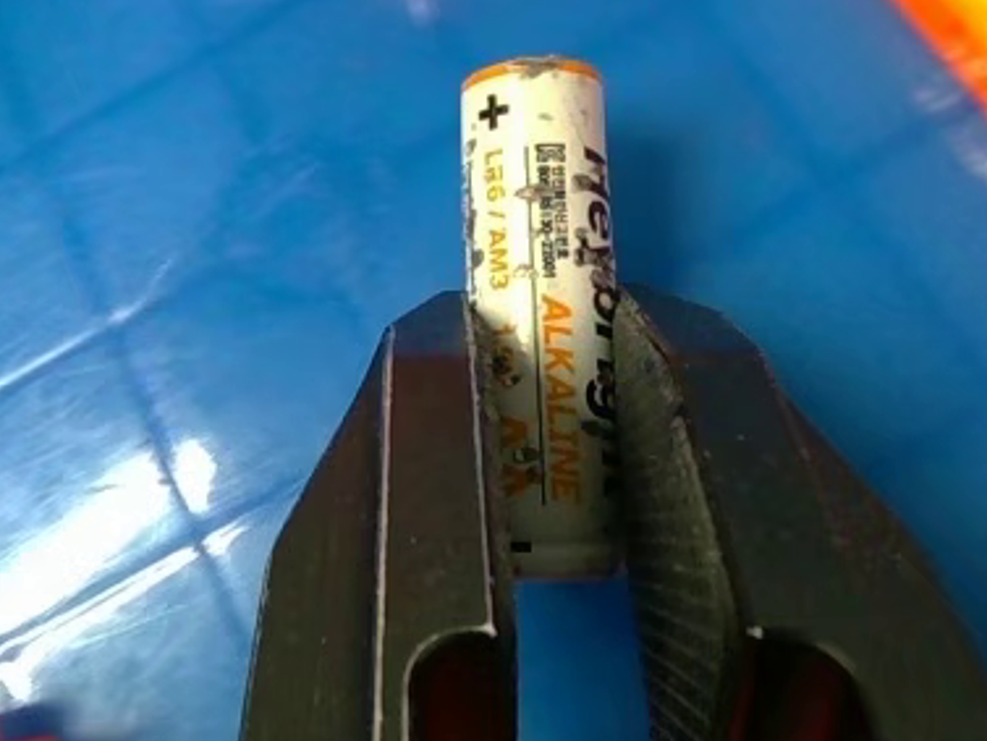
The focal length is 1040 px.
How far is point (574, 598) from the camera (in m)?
0.102
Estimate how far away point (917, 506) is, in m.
0.099
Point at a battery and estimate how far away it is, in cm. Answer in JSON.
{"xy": [535, 134], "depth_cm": 10.0}
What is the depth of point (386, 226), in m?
0.119
